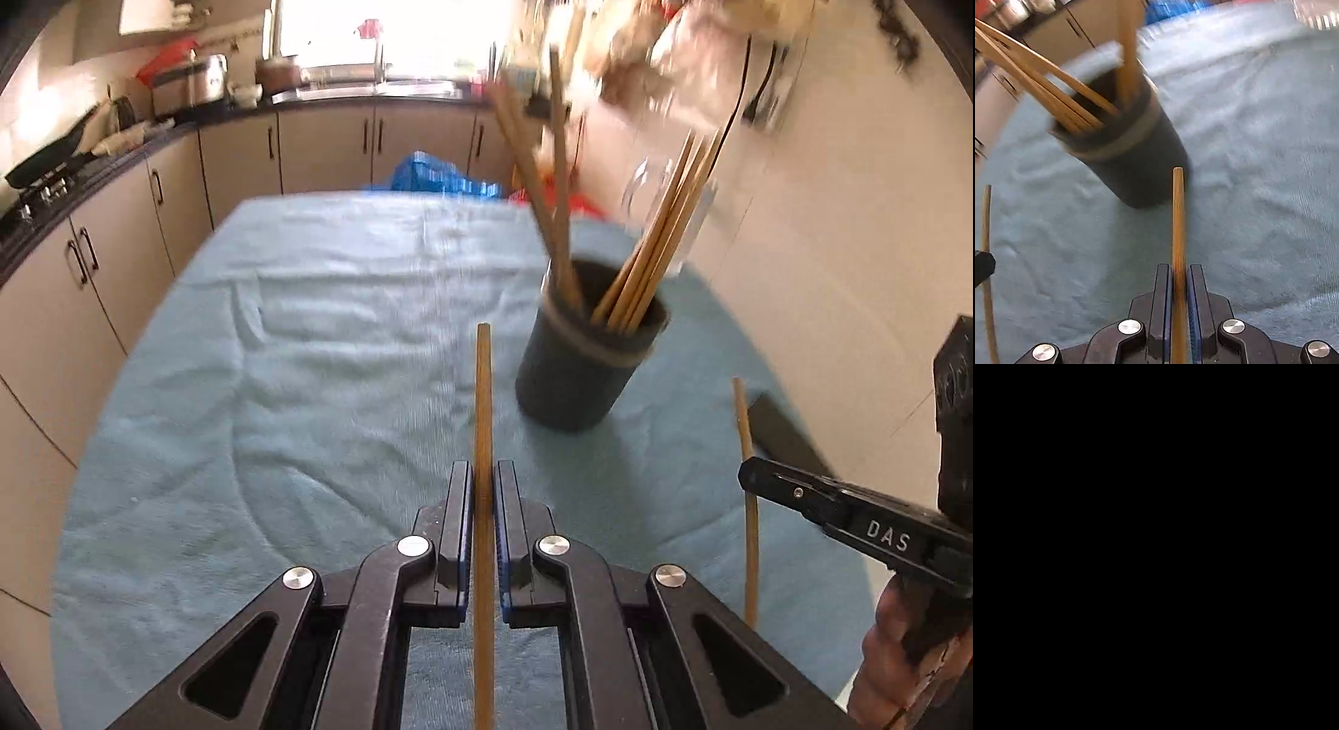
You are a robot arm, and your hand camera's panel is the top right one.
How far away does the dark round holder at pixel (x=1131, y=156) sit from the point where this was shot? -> 189 mm
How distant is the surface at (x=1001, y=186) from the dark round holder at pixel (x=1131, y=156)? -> 305 mm
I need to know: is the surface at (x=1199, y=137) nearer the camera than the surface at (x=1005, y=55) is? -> no
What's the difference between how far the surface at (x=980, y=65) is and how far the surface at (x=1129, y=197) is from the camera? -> 948 mm
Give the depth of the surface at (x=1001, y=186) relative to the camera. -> 389 mm
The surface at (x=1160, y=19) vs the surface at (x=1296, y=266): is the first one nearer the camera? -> no
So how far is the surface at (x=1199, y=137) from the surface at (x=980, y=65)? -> 1487 mm
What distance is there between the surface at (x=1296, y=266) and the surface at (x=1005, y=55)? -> 265 mm
